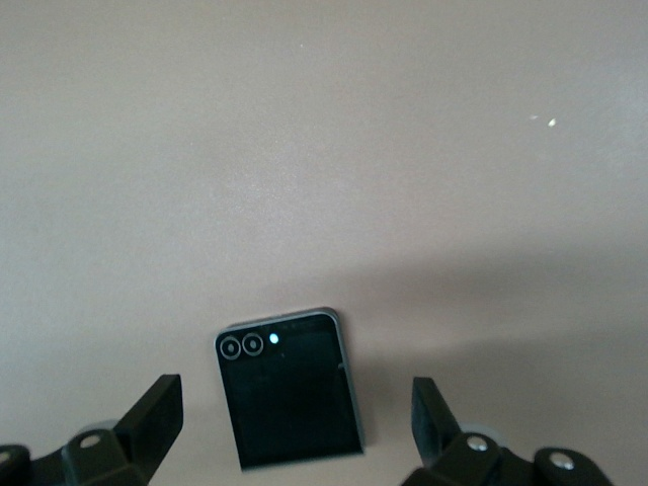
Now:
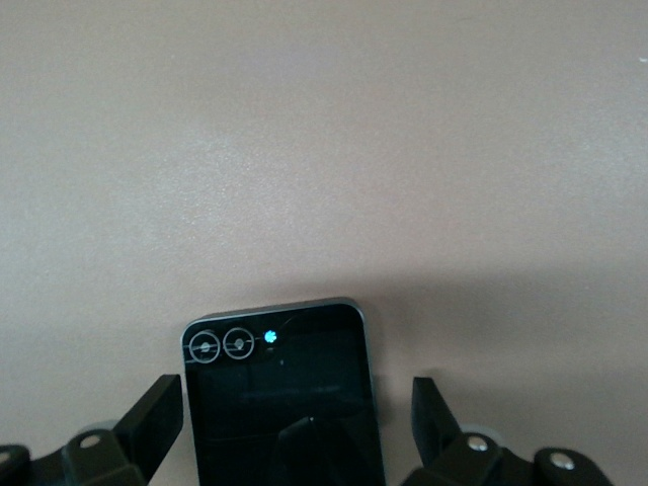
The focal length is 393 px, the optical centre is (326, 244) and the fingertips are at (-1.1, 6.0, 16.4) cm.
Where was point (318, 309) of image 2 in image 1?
[304, 318]
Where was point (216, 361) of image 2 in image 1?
[239, 358]
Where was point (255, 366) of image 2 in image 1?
[265, 359]
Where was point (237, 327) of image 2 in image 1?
[251, 333]
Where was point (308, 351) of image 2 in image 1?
[300, 348]
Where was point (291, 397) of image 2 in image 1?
[291, 379]
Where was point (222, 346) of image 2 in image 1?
[242, 347]
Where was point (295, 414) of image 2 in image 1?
[295, 391]
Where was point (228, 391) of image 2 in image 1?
[248, 378]
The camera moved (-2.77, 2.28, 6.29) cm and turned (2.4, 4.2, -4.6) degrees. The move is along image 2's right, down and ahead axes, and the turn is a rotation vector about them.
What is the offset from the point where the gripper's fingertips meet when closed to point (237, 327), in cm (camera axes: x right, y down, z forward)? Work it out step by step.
Same point in image 1: (251, 333)
Lens distortion: small
Corrected for the turn = (251, 333) rotated by (-2.4, -4.2, 4.6) degrees = (212, 345)
Disparity in x = 212 - 237 = -25 px
Pixels from centre = 212 - 326 = -114 px
Depth = (focal length × move right - pixels from centre × move ahead) / disparity = (393 × (-2.77) - (-114) × 6.29) / (-25) = (-1088.61 - (-717.06)) / (-25) = -371.55 / (-25) = 14.9 cm
Right of the camera = (x - centre x) × depth / focal length = (237 - 326) × 14.9 / 393 = -3.4 cm
Down from the camera = (y - centre y) × depth / focal length = (327 - 244) × 14.9 / 393 = 3.1 cm
From the fingertips = (right, down, depth) - fingertips = (-3.4, 3.1, 14.9) - (-1.1, 6.0, 16.4) = (-2.3, -2.9, -1.5) cm
Between the fingers? no
